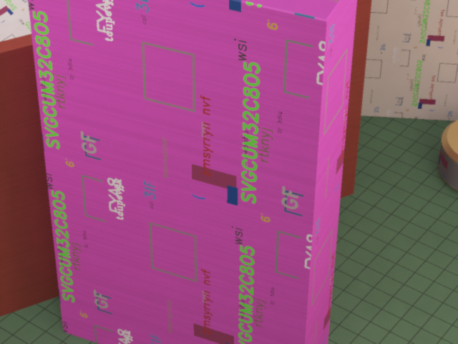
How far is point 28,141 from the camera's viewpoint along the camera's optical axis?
802 mm

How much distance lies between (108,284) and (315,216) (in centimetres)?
17.7

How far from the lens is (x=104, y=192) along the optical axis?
2.509ft

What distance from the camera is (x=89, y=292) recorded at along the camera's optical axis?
0.828 metres

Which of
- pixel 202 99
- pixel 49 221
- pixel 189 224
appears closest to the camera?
pixel 202 99

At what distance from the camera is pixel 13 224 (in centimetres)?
83.6

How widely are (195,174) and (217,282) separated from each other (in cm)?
8.5

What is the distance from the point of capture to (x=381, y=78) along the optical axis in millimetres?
1058

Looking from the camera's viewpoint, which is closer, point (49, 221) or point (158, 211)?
point (158, 211)

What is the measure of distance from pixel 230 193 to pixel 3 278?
222 mm

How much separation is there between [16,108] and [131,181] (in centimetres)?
9.7

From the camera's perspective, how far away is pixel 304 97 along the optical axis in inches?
25.89

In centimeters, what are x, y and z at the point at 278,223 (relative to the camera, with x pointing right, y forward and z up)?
(3.0, 71.9, -3.1)

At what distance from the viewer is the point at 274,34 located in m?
0.641

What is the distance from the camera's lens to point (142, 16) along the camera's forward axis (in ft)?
2.201

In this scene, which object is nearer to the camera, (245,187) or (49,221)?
(245,187)

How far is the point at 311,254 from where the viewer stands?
72.5 cm

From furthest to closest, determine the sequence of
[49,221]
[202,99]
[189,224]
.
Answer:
1. [49,221]
2. [189,224]
3. [202,99]

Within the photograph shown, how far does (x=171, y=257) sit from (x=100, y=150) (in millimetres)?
86

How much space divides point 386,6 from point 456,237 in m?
0.208

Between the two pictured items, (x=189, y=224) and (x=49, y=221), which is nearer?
(x=189, y=224)

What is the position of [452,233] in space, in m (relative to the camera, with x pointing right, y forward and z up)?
(0.179, 0.957, -0.050)

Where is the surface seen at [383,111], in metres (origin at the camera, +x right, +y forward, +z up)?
(0.140, 1.079, 0.055)
